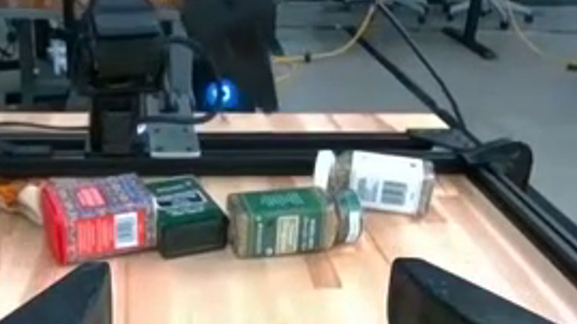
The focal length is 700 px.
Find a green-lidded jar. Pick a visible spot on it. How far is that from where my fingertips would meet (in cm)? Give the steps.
Where the fingertips would meet: at (266, 305), depth ≈ 10.9 cm
Green-lidded jar: at (301, 219), depth ≈ 56.7 cm
Ahead = object depth − fingertip depth = 56.7 − 10.9 = 45.8 cm
Right of the fingertips ≈ 7.3 cm
Down from the fingertips ≈ 0.9 cm
Total distance = √(ahead² + right² + down²) = √(45.8² + 7.3² + 0.9²) = 46.4 cm
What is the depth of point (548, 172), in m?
2.739
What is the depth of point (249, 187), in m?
0.692
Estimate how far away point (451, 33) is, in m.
4.648
